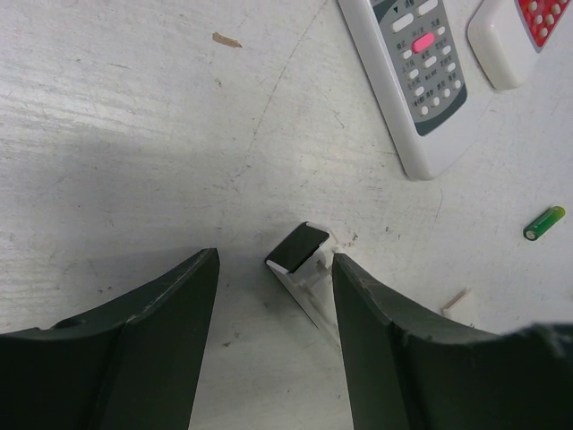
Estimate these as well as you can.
Q: Someone ordered these by distance from the lens, farthest first: the white remote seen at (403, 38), then the green battery seen at (553, 214). Is that wrong or correct?
A: wrong
Q: After a vertical flip (top swapped with bottom), which half of the image would the white remote be in, right or left?
A: right
Q: Suppose each object is pasted where the other one was. Is the white remote now to the right or left of the green battery seen at (553, 214)?
A: right
Q: Flicking between left and right images of a stereo camera here, which would appear to jump more: the green battery seen at (553, 214) or the white remote?
A: the white remote
